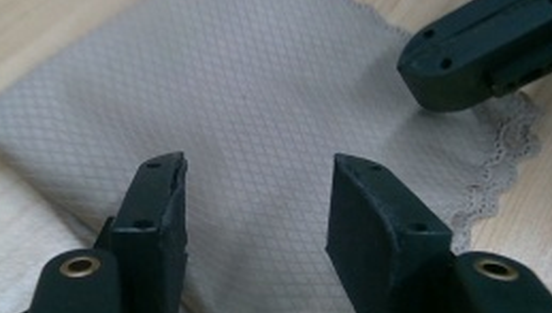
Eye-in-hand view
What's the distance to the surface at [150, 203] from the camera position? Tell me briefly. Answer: About 3.0 in.
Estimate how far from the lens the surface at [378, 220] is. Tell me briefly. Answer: Depth: 3.1 in.
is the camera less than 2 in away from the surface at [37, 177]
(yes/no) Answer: No
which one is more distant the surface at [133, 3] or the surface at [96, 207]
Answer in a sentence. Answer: That would be the surface at [133, 3].
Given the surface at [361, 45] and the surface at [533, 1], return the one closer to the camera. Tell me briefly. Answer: Closer: the surface at [533, 1]
